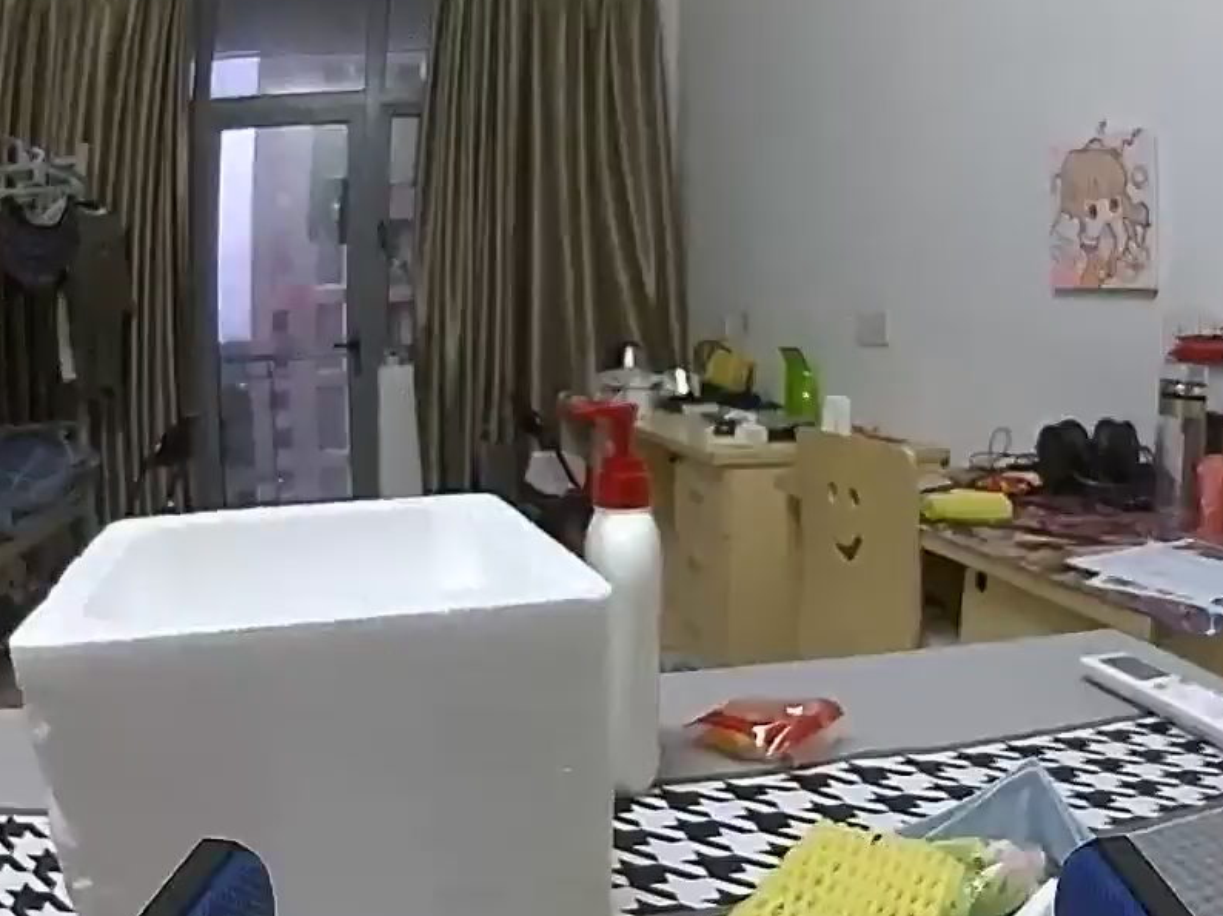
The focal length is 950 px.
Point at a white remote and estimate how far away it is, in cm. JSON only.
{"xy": [1155, 688], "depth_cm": 58.1}
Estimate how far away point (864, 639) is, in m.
1.391
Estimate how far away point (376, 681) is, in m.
0.246
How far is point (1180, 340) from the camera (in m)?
1.307
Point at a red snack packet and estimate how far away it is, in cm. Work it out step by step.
Position in the image: (752, 730)
Endpoints: (690, 731), (830, 731)
Apparent size = 830 - 690 = 140 px
Actual size ≈ 8.1 cm
Distance from the camera = focal length * actual size / apparent size = 950 * 8.1 / 140 = 55.0 cm
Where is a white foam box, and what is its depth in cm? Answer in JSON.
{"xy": [367, 695], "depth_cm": 24.6}
